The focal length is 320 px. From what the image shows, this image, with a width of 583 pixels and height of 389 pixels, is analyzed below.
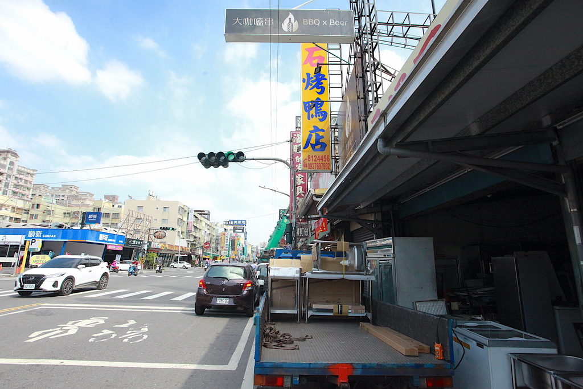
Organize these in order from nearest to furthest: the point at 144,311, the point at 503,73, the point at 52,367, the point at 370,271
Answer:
the point at 503,73 → the point at 52,367 → the point at 370,271 → the point at 144,311

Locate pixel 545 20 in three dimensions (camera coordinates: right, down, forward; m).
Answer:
(1.88, -1.29, 2.38)

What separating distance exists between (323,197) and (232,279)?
3.69 m

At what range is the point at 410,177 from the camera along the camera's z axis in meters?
6.47

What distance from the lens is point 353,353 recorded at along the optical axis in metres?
3.74

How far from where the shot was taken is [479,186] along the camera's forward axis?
5.98 meters

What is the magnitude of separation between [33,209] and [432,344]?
98.7 metres

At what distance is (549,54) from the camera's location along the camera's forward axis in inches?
111

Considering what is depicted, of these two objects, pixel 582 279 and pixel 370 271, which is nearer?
pixel 582 279

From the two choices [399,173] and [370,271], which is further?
[370,271]

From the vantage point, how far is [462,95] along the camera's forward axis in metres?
3.52

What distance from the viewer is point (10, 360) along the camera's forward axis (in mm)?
5008

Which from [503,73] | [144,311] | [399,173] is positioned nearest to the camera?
[503,73]

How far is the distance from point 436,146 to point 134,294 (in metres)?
14.2

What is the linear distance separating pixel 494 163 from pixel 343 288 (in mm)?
3488

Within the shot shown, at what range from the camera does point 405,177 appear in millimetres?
6574

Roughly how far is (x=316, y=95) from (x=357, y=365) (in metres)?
9.87

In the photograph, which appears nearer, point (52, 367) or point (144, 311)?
point (52, 367)

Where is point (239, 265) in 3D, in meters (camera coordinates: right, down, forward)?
(-1.65, 2.23, 10.15)

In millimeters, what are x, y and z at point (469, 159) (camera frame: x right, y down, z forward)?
(2337, -455, 4207)

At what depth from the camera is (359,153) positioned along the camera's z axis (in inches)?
220

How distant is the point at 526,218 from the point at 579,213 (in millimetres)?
4943

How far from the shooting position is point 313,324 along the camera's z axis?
5547 millimetres
